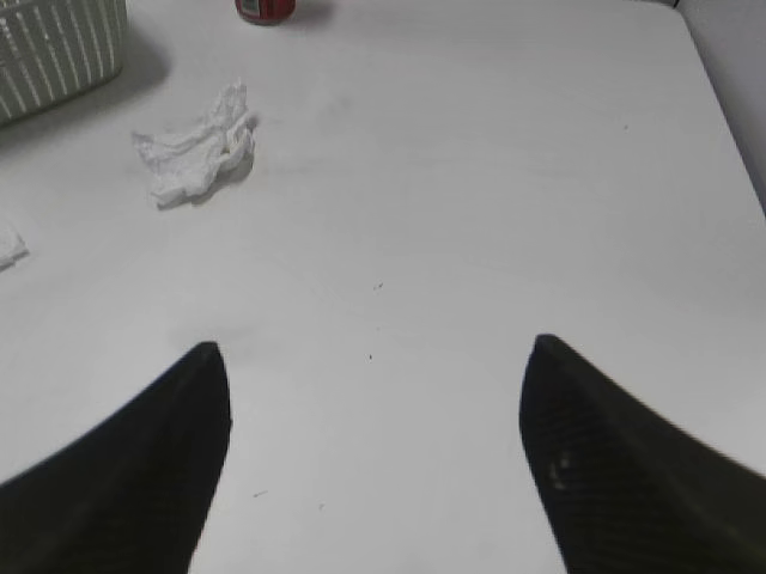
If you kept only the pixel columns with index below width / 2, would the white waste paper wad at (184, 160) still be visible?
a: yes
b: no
a
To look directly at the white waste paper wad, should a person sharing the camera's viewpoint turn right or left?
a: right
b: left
b
